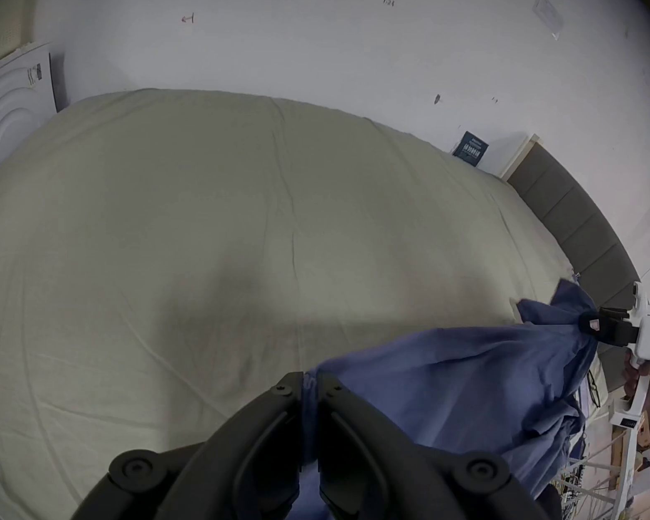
Query: Which one is less deep in the scene, the spot at [306, 270] or the spot at [261, 299]?
Result: The spot at [261, 299].
Query: In this picture, how far from the camera is the spot at [491, 382]?
Result: 9.2 inches.
Query: How far would I have to move to get from the spot at [127, 139] to the spot at [227, 274] in a straight line?
Result: 15.8 inches.
Query: Is the spot at [227, 274] out past 4 inches from the camera? Write 1 for yes and 0 for no.
Result: 1
Query: What's the depth of the spot at [127, 139] in this frame?
Result: 12.7 inches.
Query: Find the depth of the spot at [126, 229].
Result: 8.7 inches.
